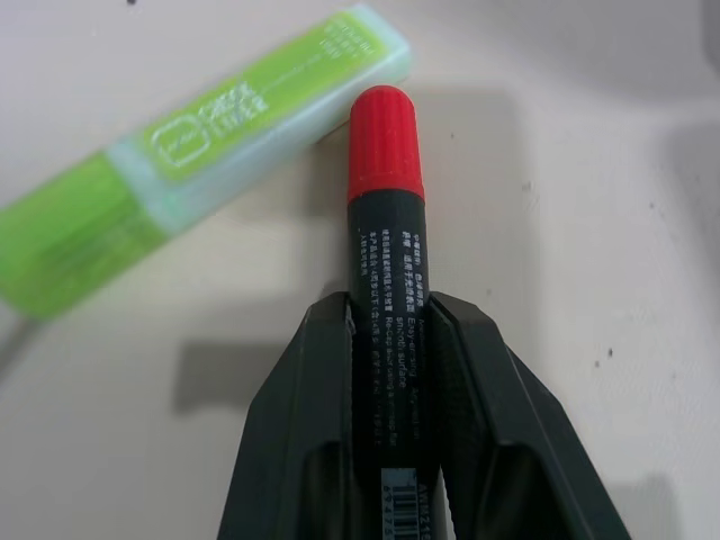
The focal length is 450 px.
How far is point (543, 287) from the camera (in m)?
0.11
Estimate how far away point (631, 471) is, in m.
0.09
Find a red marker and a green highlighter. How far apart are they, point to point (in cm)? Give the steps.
Red marker: at (388, 281), depth ≈ 9.1 cm
Green highlighter: at (191, 156), depth ≈ 10.1 cm
Gap across the image ≈ 5.2 cm
Depth gap = 10.1 - 9.1 = 1.0 cm
Distance = √(gap across the image² + depth gap²) = √(5.2² + 1.0²) = 5.3 cm
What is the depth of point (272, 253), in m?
0.11
